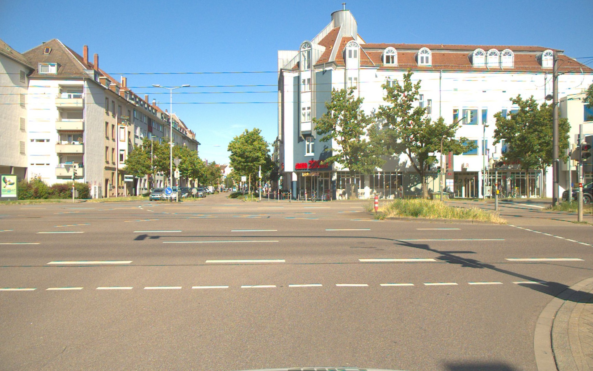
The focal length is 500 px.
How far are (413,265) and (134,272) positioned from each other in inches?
195

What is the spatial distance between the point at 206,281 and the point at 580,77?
6096cm

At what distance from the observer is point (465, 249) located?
11346 mm

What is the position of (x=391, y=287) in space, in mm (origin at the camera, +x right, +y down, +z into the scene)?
(1326, 1481, 7373)

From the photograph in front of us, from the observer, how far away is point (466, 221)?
719 inches

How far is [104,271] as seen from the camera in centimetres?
867

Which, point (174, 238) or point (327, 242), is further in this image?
point (174, 238)

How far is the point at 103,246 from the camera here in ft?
39.6

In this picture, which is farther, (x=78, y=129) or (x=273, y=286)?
(x=78, y=129)

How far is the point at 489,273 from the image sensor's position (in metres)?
8.40

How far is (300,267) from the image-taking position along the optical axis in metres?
9.00

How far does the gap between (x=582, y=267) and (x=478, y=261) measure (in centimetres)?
177

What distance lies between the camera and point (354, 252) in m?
10.9

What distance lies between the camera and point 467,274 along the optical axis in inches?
327

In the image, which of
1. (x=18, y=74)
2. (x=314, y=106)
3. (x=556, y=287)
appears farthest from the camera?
(x=18, y=74)

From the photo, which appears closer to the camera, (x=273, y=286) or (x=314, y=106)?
(x=273, y=286)

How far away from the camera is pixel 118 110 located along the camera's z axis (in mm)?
73657

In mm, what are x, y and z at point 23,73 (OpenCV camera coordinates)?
(-32752, -12239, 58679)

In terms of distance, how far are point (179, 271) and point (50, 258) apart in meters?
3.37

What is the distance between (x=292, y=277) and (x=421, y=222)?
37.2 feet

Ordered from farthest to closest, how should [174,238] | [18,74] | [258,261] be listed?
1. [18,74]
2. [174,238]
3. [258,261]

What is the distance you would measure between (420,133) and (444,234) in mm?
34210

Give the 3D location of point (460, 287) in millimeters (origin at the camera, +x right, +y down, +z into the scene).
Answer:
(2331, 1470, 7298)
